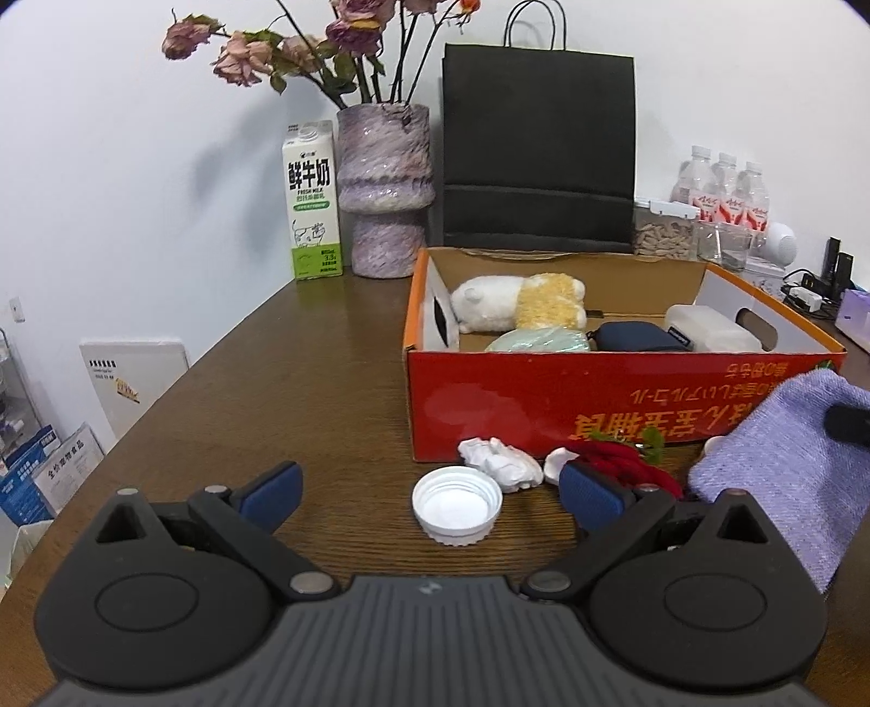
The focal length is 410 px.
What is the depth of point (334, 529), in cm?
18.7
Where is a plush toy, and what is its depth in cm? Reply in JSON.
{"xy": [522, 308], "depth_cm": 31.7}
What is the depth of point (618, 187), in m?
0.46
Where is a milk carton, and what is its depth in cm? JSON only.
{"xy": [314, 202], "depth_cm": 52.6}
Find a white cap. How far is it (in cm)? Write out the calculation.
Position in the image: (456, 506)
Opposite edges: (411, 506), (502, 506)
Size in pixels = 502 − 411 = 91 px
Real size ≈ 4.2 cm
Distance from the camera = focal length × real size ÷ size in pixels = 410 × 4.2 ÷ 91 = 18.9 cm
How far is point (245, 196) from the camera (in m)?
0.62
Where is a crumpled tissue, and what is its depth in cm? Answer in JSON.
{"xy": [501, 463], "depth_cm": 19.4}
